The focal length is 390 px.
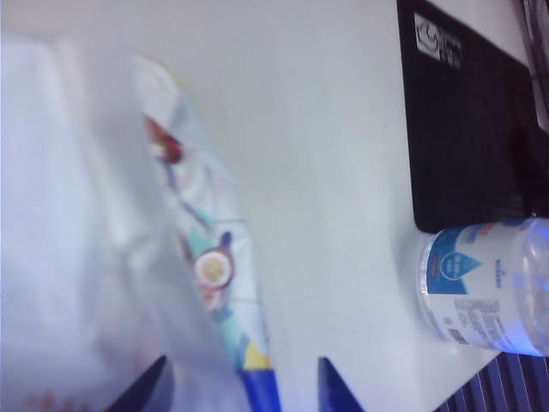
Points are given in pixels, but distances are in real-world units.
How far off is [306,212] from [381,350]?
0.100 metres

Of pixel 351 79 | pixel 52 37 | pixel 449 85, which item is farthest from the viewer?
pixel 449 85

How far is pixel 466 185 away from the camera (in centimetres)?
33.4

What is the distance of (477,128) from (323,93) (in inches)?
7.49

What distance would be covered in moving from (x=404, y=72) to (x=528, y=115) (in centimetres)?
22.2

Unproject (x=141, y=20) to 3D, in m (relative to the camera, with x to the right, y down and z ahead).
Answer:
(-0.066, -0.088, 0.184)

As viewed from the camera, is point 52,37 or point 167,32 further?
point 167,32

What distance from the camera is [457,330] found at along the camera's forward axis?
248 millimetres

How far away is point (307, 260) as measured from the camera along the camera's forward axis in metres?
0.220

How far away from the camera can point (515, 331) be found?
8.82 inches

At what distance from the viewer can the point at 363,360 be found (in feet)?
0.763

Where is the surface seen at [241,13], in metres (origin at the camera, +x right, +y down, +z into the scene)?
(-0.023, -0.109, 0.220)

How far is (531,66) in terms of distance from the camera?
47.2 cm

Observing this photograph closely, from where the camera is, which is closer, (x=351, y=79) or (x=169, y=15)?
(x=169, y=15)

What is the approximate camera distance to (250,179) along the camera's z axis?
206 mm

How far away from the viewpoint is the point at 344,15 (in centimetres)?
27.4

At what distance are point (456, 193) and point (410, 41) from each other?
13.0cm

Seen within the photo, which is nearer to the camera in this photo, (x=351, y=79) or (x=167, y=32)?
(x=167, y=32)

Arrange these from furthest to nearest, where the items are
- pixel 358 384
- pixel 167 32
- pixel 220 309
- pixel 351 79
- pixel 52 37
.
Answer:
1. pixel 351 79
2. pixel 358 384
3. pixel 167 32
4. pixel 52 37
5. pixel 220 309

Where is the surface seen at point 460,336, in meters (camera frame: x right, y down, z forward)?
(0.114, 0.083, 0.249)

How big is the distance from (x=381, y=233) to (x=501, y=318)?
0.276 feet

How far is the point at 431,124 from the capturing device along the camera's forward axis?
317 mm

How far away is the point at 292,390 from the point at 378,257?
10.1cm
